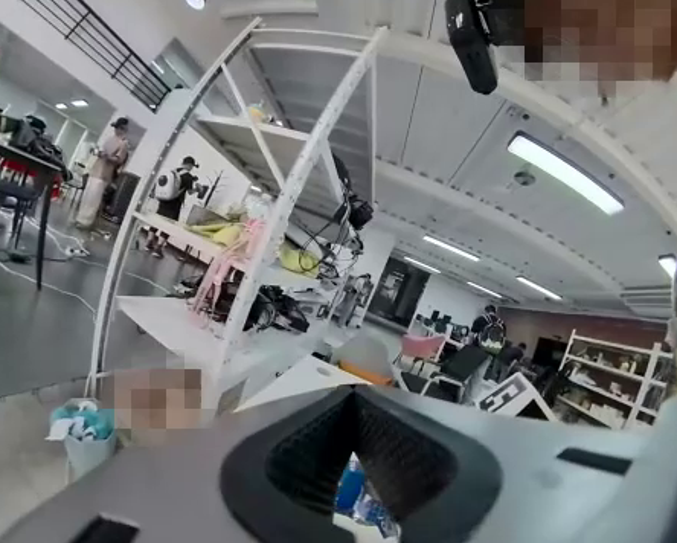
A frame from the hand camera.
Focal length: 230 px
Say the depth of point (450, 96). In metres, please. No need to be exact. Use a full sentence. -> The camera's distance to point (450, 96) comes out to 1.6 metres.
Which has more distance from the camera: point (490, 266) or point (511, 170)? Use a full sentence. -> Given point (511, 170) and point (490, 266), the farther one from the lens is point (490, 266).
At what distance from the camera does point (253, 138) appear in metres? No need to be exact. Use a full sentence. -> In camera coordinates, point (253, 138) has a depth of 0.8 metres.
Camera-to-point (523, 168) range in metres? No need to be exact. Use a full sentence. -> The camera sees point (523, 168) at a depth of 1.9 metres.
